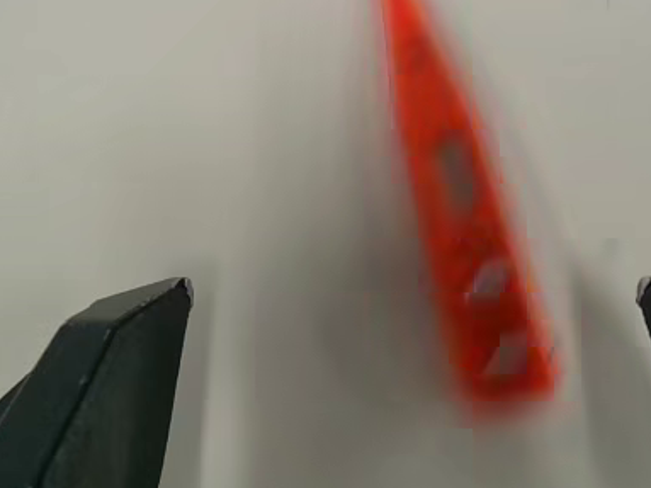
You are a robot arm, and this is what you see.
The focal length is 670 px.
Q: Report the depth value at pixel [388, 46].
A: ~146 mm
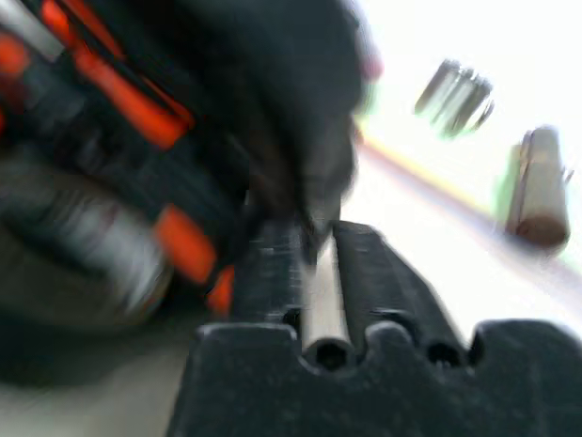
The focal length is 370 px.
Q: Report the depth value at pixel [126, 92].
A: ~147 mm
